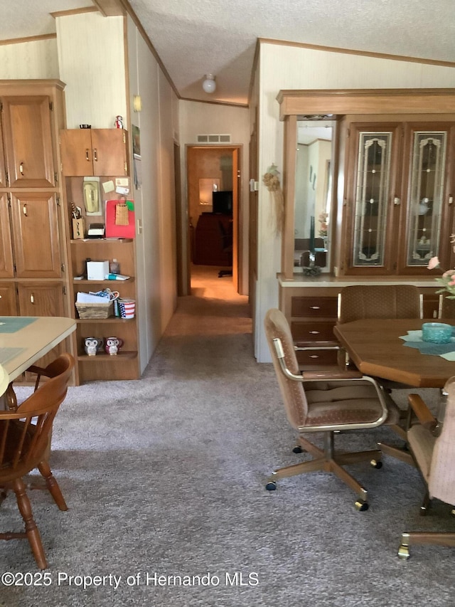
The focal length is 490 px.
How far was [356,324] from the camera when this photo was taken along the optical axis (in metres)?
2.91

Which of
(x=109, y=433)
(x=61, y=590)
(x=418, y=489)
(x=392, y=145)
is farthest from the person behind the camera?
(x=392, y=145)

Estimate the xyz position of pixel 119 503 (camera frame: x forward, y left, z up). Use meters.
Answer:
(2.36, 0.53, -0.97)

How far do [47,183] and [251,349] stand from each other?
2.38 metres

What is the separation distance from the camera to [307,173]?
4.25 meters

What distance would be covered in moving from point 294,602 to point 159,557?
572 millimetres

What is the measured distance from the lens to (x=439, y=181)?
3953 mm

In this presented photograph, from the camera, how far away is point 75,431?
3.11 meters

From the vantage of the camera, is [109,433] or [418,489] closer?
[418,489]

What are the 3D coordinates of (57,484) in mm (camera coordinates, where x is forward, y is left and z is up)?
(2428, 846, -901)

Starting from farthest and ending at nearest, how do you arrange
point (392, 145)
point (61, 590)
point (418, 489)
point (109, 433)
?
point (392, 145) > point (109, 433) > point (418, 489) > point (61, 590)

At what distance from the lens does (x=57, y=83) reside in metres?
3.50

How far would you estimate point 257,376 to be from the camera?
4.08 meters

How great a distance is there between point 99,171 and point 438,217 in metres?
2.72

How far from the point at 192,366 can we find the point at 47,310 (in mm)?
1311

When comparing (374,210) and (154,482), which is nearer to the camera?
(154,482)

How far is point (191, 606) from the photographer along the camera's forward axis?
5.78ft

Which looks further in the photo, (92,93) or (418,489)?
(92,93)

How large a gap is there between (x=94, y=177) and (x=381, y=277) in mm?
2428

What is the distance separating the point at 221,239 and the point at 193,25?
6.18 m

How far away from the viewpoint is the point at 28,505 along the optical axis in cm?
198

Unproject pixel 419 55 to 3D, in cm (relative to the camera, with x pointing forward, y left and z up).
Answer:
(397, -156, 202)

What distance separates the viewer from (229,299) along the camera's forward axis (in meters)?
7.07
